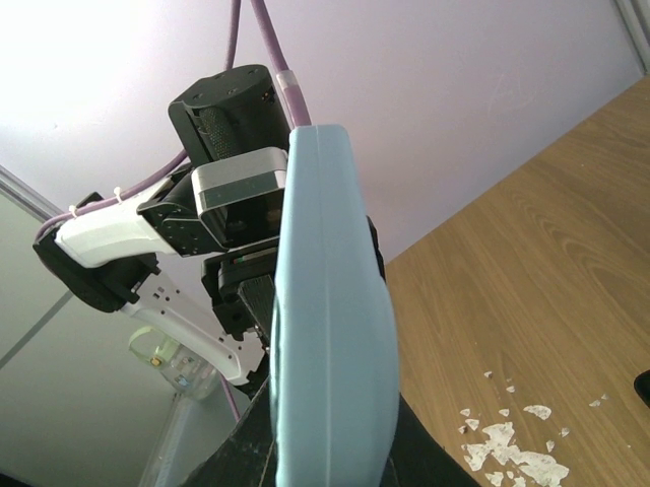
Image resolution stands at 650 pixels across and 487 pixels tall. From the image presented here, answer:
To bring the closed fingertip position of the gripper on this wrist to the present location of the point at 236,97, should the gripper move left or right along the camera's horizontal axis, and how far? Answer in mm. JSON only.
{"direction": "left", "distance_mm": 54}

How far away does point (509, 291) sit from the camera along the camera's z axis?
1.762 ft

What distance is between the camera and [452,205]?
0.80 m

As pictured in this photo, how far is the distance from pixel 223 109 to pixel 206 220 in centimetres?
9.9

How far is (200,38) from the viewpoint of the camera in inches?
25.56

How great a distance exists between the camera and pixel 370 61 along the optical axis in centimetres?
67.2

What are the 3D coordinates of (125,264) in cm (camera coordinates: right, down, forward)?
(-24.7, 2.4, 48.5)

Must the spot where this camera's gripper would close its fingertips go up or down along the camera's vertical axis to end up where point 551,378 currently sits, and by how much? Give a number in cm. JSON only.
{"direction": "down", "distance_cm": 10.9}

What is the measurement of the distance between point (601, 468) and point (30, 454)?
1488 mm

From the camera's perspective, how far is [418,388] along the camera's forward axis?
534mm

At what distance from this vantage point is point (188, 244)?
0.33m

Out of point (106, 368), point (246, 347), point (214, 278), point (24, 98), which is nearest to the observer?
point (214, 278)

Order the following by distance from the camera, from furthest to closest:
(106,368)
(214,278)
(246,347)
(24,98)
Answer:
(106,368) → (24,98) → (246,347) → (214,278)

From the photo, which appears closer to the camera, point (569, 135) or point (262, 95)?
point (262, 95)

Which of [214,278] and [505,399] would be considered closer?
[214,278]

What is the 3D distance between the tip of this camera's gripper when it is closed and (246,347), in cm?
49.1

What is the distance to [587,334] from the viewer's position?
0.42 meters

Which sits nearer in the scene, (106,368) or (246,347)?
(246,347)

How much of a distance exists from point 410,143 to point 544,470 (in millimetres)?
549

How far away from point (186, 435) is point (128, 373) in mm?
281

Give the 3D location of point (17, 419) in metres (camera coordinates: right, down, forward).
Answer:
(-0.884, 0.500, 1.127)

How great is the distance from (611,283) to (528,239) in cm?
14.6

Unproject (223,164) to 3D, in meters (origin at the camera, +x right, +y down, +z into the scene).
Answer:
(-0.044, -0.034, 0.170)

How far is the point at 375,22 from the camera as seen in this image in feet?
2.11

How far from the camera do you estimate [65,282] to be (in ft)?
1.50

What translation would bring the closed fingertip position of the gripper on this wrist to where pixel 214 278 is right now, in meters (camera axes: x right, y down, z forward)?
(-0.063, -0.014, 0.127)

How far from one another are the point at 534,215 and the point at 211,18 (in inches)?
23.50
